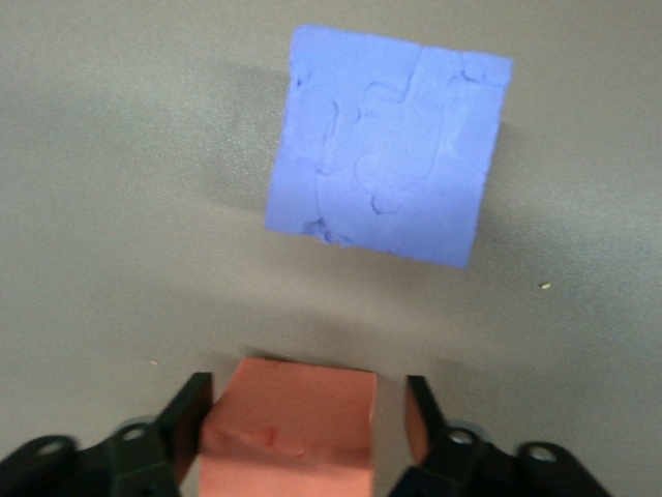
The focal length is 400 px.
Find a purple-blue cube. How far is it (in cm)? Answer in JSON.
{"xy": [391, 123], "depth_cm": 11.3}
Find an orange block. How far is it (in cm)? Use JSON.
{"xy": [288, 430], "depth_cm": 14.0}
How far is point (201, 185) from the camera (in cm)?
17.8
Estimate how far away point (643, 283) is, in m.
0.170
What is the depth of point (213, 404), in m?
0.149
